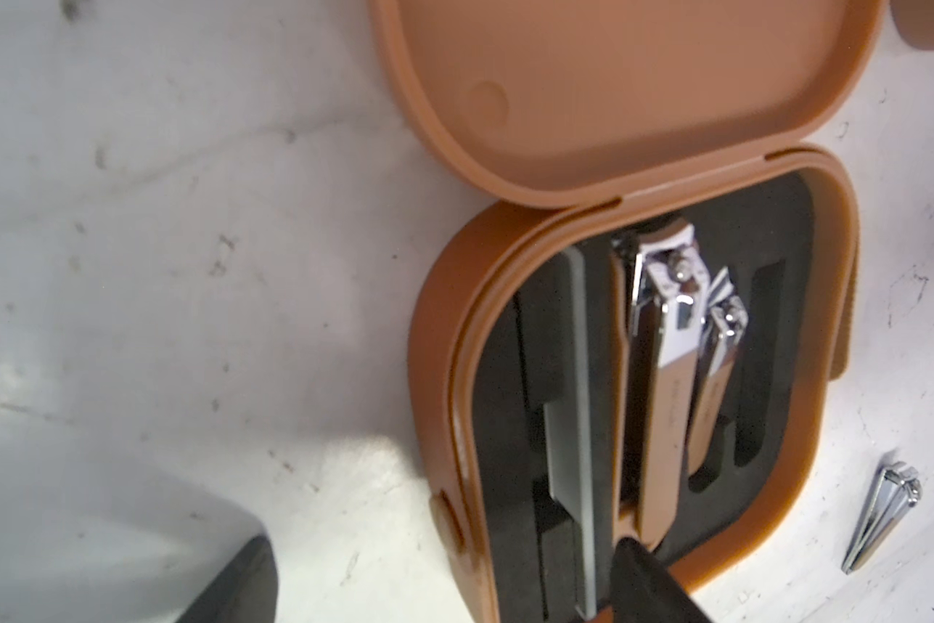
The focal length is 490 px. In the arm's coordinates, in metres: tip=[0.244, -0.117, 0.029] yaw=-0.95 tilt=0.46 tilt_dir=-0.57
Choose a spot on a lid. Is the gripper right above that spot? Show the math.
Lid: pixel (627, 20)
Spot straight below the gripper: (450, 565)
Offset right in the image ≈ 0.036 m
Offset up in the image ≈ 0.092 m
Image right, in the arm's axes = (cos(yaw), sin(yaw)) = (cos(-0.95), sin(-0.95)) = (0.582, -0.813)
Image up, in the arm's axes = (-sin(yaw), cos(yaw)) = (0.813, 0.582)
Move = offset right · image right + offset up · image up = 0.036 · (0.582, -0.813) + 0.092 · (0.813, 0.582) = (0.096, 0.024) m
Goal = tip + move = (0.244, -0.117) + (0.096, 0.024) = (0.340, -0.093) m
Distance to move = √(0.096² + 0.024²) = 0.099 m
Lined up (within 0.02 m)? 0.099 ≥ 0.02, so no
